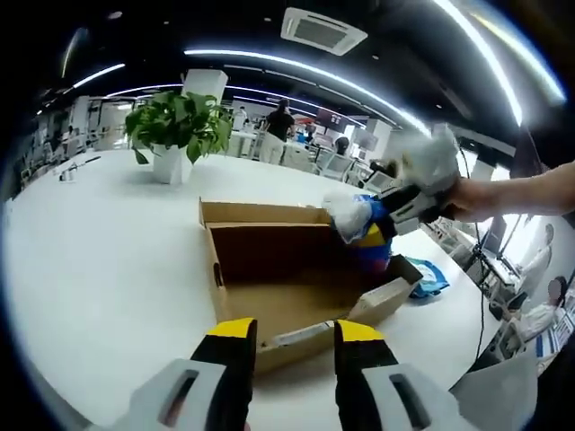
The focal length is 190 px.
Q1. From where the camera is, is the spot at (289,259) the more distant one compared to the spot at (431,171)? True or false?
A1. True

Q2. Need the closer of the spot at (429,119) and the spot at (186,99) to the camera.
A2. spot at (186,99)

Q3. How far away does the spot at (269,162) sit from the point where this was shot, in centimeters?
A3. 273.3

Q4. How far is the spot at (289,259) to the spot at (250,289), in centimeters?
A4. 8.2

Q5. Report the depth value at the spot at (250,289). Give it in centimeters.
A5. 25.9

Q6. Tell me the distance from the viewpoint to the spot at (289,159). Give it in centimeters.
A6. 291.6

